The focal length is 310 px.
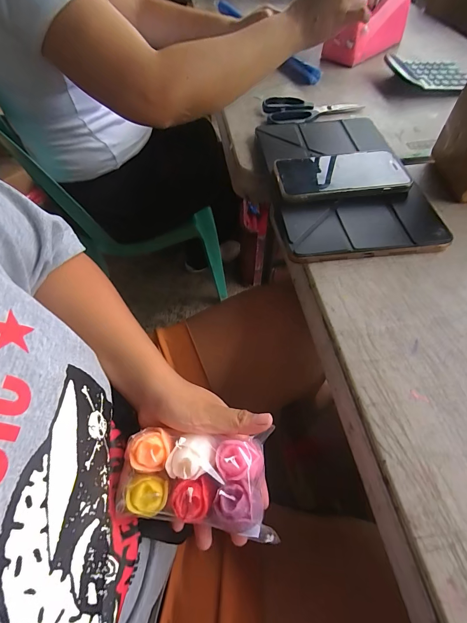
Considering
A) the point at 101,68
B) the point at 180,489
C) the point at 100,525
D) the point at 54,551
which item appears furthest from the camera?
the point at 101,68

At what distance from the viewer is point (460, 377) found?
10.60 inches

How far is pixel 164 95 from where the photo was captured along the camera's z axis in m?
0.416

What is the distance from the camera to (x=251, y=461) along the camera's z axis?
0.244 m

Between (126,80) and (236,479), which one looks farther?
(126,80)

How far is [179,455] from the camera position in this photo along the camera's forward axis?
24.7 cm

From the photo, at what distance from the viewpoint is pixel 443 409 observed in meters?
0.252

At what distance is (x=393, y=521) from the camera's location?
0.224 metres

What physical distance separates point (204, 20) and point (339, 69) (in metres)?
0.289

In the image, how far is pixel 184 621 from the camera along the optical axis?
28.1 cm

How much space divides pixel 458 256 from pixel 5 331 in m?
0.430

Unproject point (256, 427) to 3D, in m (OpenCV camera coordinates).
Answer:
(0.019, 0.095, 0.256)

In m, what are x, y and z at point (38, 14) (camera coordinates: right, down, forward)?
(-0.246, -0.373, 0.392)

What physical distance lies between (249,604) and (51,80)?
27.64 inches

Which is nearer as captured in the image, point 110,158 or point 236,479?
point 236,479

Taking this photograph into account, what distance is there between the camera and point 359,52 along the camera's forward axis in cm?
62.8

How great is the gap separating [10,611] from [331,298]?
12.06 inches

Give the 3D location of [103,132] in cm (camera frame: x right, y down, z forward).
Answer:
(-25.1, -34.4, 60.0)

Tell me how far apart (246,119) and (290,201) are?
229 millimetres

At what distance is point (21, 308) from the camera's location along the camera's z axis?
0.201 m

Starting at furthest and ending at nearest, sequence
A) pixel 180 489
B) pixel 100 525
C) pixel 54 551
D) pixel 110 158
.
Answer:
pixel 110 158
pixel 180 489
pixel 100 525
pixel 54 551

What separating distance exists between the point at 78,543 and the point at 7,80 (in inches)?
25.65
